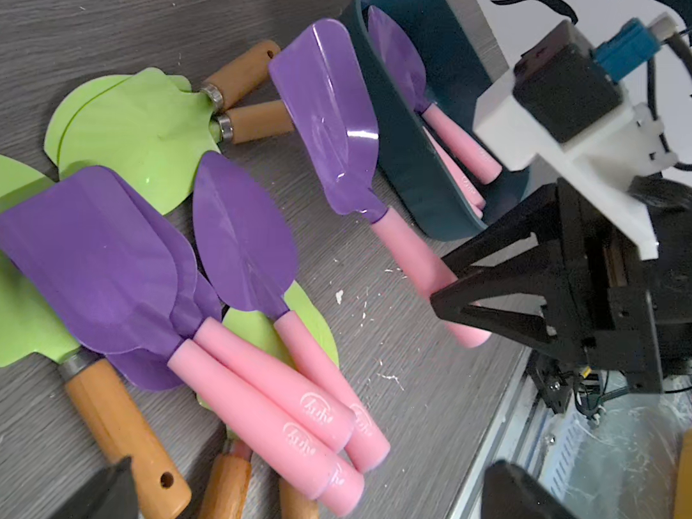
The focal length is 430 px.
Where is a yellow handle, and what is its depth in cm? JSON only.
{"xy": [96, 390], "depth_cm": 20.1}
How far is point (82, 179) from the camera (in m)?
0.218
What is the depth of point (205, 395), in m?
0.217
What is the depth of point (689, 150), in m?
0.620
